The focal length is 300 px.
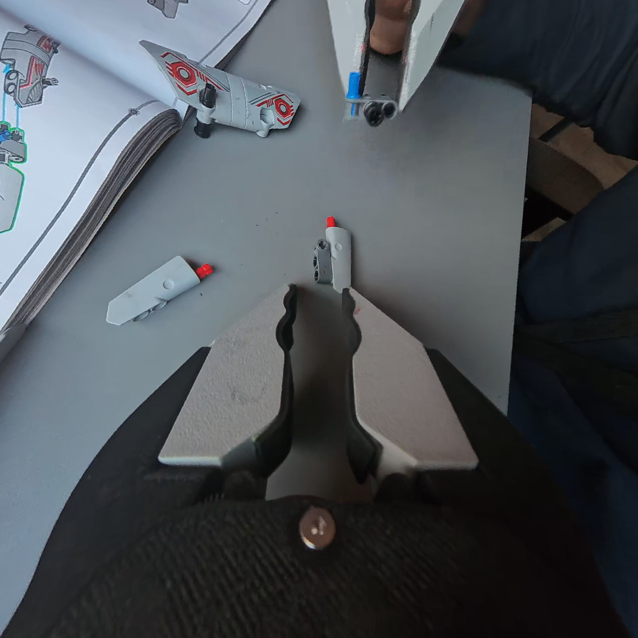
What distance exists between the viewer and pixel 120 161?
0.123 meters

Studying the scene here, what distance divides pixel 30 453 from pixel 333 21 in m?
0.207

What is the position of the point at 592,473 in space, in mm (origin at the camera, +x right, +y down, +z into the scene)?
(177, 100, 194)

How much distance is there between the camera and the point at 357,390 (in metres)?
0.080

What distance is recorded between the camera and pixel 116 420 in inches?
4.59

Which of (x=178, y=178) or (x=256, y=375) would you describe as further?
(x=178, y=178)

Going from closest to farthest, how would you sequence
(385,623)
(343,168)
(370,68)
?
1. (385,623)
2. (343,168)
3. (370,68)

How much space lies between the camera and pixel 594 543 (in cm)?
18.7

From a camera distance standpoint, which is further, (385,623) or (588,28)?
(588,28)

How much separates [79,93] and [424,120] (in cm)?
21.3

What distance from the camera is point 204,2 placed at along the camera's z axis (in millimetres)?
180

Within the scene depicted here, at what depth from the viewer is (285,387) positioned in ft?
0.265

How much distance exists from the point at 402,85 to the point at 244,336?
0.408 feet

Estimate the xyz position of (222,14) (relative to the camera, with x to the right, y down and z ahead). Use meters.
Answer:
(-0.058, -0.184, 0.182)

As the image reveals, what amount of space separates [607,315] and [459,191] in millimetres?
140

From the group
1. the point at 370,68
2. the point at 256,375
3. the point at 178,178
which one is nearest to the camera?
the point at 256,375

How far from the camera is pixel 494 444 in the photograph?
6.7 centimetres

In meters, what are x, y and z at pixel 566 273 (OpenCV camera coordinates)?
(0.210, -0.038, 0.254)

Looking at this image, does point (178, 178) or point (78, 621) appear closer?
point (78, 621)

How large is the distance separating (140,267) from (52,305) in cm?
3.4

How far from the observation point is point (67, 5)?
14.3 cm

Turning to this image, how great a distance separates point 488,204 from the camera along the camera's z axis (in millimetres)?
229

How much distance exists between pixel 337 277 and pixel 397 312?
0.043 m
